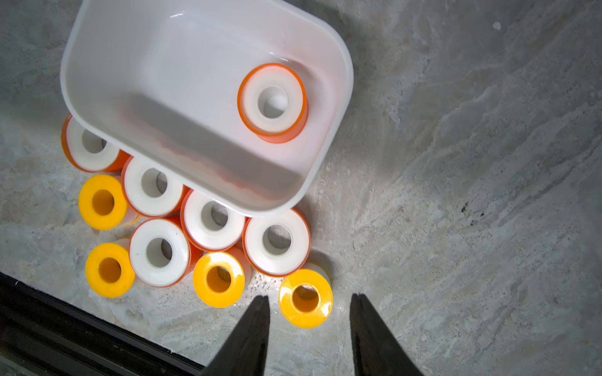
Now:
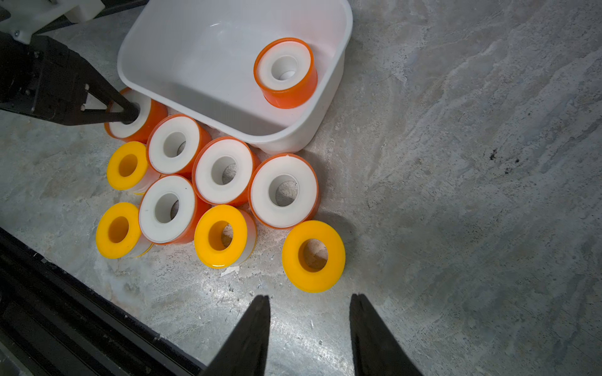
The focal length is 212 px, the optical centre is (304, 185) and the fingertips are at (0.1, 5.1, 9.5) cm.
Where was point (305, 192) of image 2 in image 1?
[298, 242]
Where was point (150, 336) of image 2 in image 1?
[163, 349]
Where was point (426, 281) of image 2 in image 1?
[395, 309]
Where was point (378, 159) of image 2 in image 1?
[366, 204]
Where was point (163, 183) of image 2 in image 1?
[150, 227]
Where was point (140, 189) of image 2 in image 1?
[122, 223]
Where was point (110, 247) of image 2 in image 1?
[105, 287]
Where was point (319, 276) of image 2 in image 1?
[310, 315]
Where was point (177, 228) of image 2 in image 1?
[174, 274]
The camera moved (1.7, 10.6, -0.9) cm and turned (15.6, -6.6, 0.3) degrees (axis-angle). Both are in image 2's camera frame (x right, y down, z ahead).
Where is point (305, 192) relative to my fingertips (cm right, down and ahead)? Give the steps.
Match in image 1: (298, 242)
Lens distortion: small
Corrected for the turn = (298, 242) rotated by (-15.6, 6.6, -0.3) degrees = (324, 311)
Shift in y = 311 - 192 = 119 px
Pixels from centre = 311 - 185 = 126 px
Depth = (focal length * move down - pixels from centre * move ahead) / shift = (212 * 10.6 - 126 * (-0.9)) / 119 = (2247.2 - (-113.4)) / 119 = 2360.6 / 119 = 19.8 cm
Right of the camera = (x - centre x) * depth / focal length = (305 - 304) * 19.8 / 212 = 0.1 cm
Down from the camera = (y - centre y) * depth / focal length = (192 - 185) * 19.8 / 212 = 0.7 cm
Offset = (right, down, depth) - fingertips = (0.1, 0.7, 19.8) - (0.1, 5.1, 9.5) = (0.0, -4.4, 10.3) cm
Is that point where the fingertips would close? no
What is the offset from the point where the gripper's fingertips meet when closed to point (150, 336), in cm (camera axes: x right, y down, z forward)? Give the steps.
Match in image 1: (163, 349)
Lens distortion: small
Corrected for the turn = (163, 349) rotated by (-15.6, 6.6, -0.3) degrees = (161, 449)
Shift in y = 449 - 336 = 113 px
Pixels from centre = 449 - 185 = 264 px
Depth = (focal length * move down - pixels from centre * move ahead) / shift = (212 * 10.6 - 264 * (-0.9)) / 113 = (2247.2 - (-237.6)) / 113 = 2484.8 / 113 = 22.0 cm
Right of the camera ≈ -16.1 cm
Down from the camera ≈ 14.7 cm
Offset = (right, down, depth) - fingertips = (-16.1, 14.7, 22.0) - (0.1, 5.1, 9.5) = (-16.2, 9.6, 12.5) cm
Is that point where the fingertips would close? no
